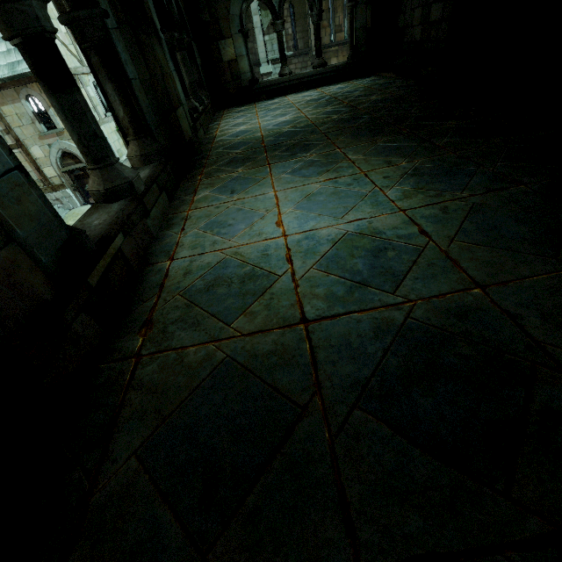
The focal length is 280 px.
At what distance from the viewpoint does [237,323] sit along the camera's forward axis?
4.85 feet

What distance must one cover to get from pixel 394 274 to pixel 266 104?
737 cm

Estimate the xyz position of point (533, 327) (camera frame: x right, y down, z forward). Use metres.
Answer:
(1.04, 0.19, 1.16)

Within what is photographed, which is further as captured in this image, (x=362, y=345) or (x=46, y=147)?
(x=46, y=147)

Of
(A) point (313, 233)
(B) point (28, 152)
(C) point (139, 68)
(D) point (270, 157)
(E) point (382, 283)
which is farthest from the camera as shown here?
(B) point (28, 152)

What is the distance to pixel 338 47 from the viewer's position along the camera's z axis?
1981 cm

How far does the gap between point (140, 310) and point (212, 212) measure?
49.7 inches

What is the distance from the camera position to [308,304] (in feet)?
4.89

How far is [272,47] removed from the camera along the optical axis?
63.9 feet

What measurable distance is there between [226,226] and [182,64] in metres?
5.42

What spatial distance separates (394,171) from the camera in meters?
2.59

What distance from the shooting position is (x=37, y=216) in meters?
1.29

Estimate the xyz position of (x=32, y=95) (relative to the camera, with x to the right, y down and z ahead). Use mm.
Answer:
(-14230, -10616, 16062)

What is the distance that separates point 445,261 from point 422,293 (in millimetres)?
305

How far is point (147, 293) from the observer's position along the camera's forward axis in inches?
72.0

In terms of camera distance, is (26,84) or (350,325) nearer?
(350,325)

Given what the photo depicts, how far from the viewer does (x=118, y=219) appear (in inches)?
75.4

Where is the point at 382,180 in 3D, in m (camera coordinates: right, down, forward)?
(0.90, -0.89, 2.49)

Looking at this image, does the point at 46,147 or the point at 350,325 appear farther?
the point at 46,147

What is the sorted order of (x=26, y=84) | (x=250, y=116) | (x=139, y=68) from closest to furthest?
(x=139, y=68)
(x=250, y=116)
(x=26, y=84)

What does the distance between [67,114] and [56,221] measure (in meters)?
0.99

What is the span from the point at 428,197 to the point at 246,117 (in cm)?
550

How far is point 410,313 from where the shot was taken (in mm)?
1325
